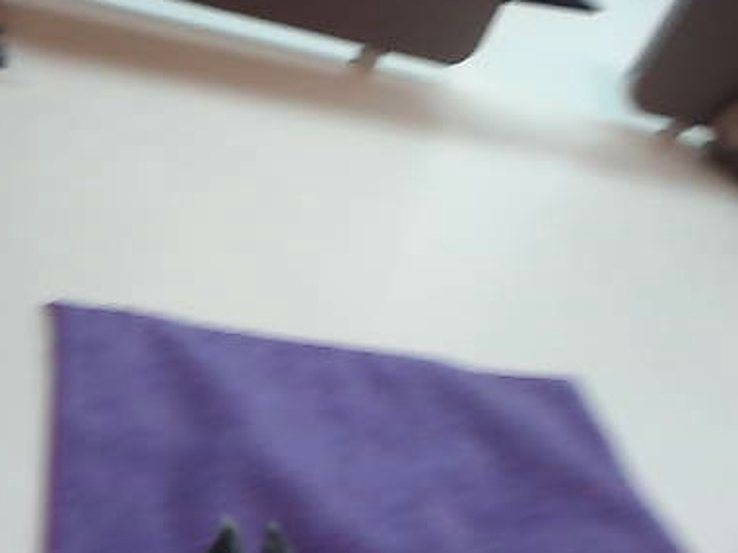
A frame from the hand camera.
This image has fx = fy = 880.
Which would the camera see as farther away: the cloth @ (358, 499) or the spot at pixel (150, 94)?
the spot at pixel (150, 94)
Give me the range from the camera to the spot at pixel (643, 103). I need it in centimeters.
93.0 cm
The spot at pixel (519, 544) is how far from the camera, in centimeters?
39.0 cm
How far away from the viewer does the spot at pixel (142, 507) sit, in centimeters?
33.0 cm
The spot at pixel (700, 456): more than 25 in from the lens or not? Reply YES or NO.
NO
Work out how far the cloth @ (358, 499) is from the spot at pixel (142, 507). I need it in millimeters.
91 mm
